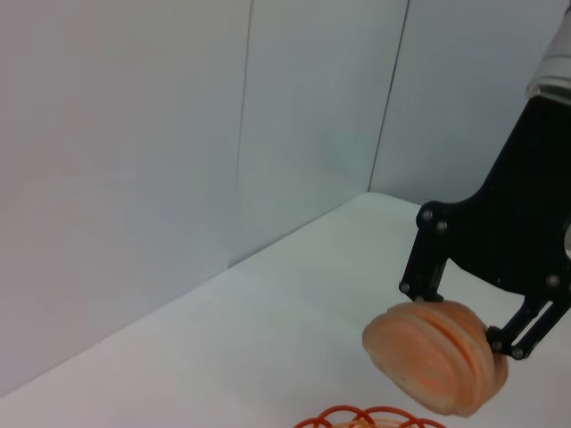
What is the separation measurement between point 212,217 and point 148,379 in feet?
0.584

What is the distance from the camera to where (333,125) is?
72.6cm

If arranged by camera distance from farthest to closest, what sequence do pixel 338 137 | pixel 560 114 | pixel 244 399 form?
1. pixel 338 137
2. pixel 244 399
3. pixel 560 114

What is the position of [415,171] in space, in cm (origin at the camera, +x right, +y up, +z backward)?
(22.0, 7.3, -88.3)

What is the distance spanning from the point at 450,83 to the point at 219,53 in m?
0.457

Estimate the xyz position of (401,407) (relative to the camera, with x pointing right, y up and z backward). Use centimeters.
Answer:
(9.9, -15.5, -44.2)

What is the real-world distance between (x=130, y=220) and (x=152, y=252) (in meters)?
0.047

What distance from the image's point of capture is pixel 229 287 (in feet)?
1.902

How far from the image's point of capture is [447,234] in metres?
0.281

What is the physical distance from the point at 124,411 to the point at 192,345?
92 mm

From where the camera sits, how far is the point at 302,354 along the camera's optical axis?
19.29 inches

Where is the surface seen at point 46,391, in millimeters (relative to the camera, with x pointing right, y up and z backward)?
(-176, -133, -414)

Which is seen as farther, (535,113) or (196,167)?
(196,167)

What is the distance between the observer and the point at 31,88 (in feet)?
1.143

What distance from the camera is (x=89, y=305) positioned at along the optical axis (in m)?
0.449

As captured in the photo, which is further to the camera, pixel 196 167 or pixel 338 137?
pixel 338 137

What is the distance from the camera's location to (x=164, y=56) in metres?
0.434

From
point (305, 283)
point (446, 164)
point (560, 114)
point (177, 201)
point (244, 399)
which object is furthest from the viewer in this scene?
point (446, 164)

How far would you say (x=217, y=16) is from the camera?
471mm

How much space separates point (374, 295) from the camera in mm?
599

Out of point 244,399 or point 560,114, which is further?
point 244,399

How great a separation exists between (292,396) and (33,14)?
33.0cm

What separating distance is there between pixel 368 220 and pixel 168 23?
453 millimetres
